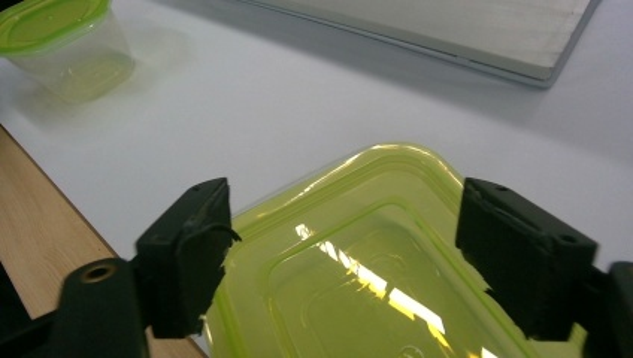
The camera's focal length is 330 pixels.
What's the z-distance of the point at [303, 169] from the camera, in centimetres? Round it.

About 21 centimetres from the camera.

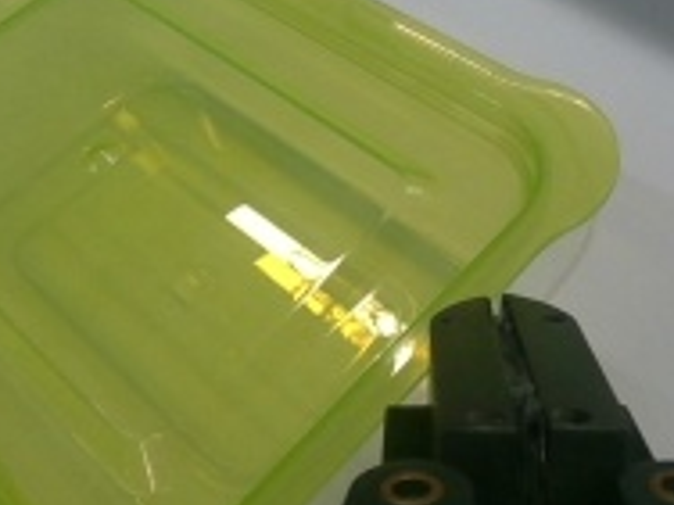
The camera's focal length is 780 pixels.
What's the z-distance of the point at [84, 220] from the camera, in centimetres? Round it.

About 20 centimetres from the camera.

